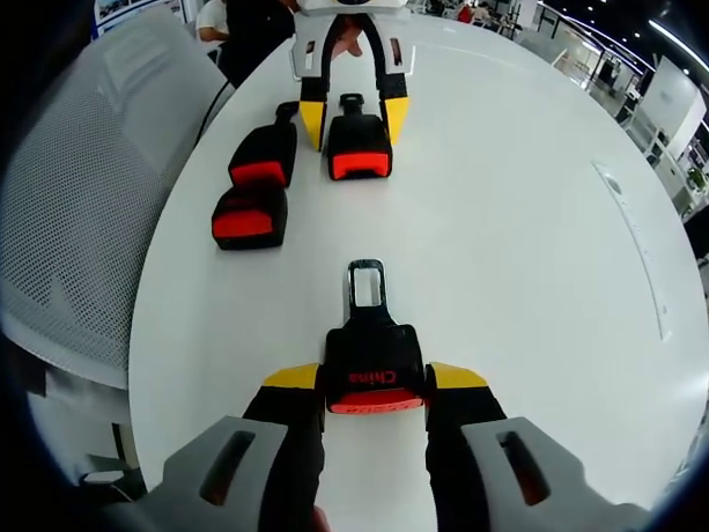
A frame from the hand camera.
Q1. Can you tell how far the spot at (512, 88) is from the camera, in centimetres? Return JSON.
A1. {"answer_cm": 30.6}

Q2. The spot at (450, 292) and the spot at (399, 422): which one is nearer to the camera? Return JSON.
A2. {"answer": "spot at (399, 422)"}

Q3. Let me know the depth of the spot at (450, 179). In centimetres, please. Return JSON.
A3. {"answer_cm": 19.5}

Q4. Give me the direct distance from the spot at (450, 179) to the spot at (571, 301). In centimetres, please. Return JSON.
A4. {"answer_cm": 15.4}

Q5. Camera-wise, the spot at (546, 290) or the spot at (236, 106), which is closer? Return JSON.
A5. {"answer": "spot at (546, 290)"}

